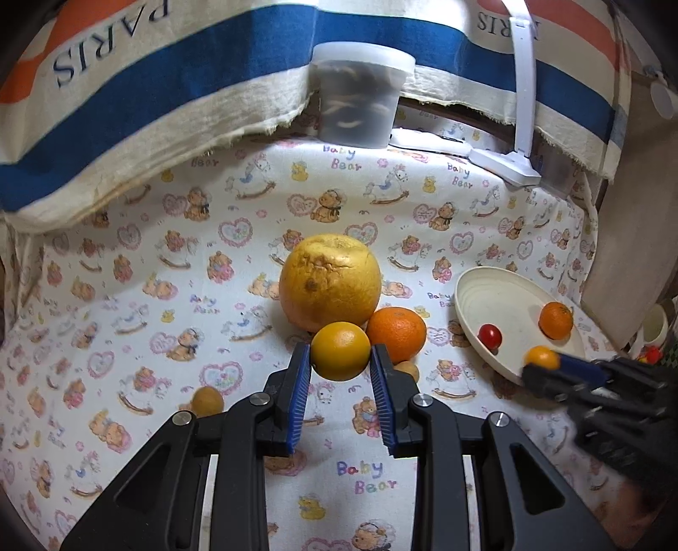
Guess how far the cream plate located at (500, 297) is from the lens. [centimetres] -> ~29.3 cm.
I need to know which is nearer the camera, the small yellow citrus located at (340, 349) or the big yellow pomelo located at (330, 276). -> The small yellow citrus.
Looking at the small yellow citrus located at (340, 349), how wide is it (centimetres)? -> ~2.8 cm.
